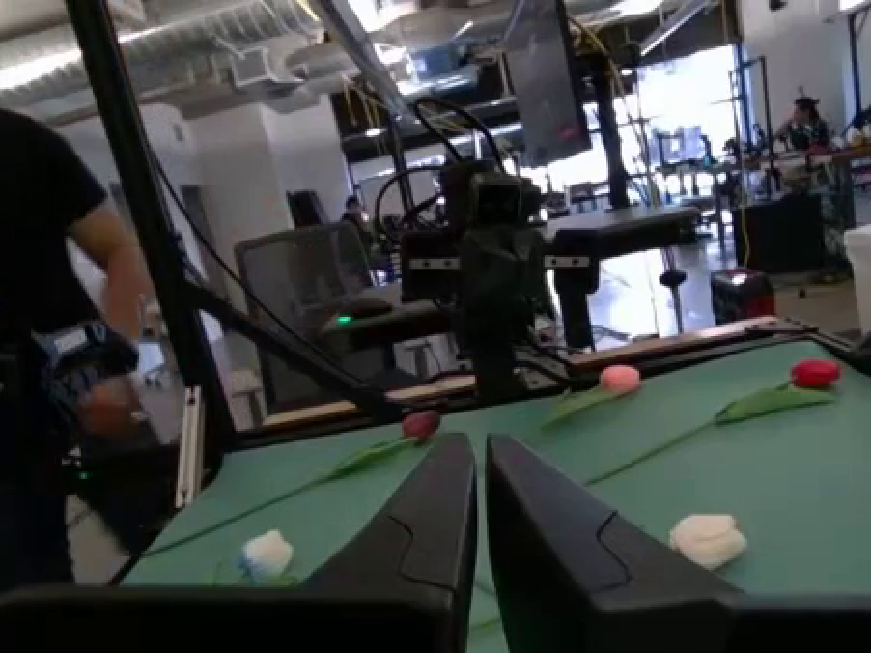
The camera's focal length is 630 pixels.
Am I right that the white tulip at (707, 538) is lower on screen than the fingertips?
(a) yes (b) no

a

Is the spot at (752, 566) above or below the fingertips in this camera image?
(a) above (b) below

b

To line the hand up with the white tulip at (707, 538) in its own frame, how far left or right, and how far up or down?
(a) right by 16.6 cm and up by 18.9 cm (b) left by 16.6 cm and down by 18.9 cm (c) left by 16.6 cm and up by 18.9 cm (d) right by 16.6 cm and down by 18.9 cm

d

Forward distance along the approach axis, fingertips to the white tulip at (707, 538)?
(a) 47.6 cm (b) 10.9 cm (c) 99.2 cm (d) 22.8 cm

d

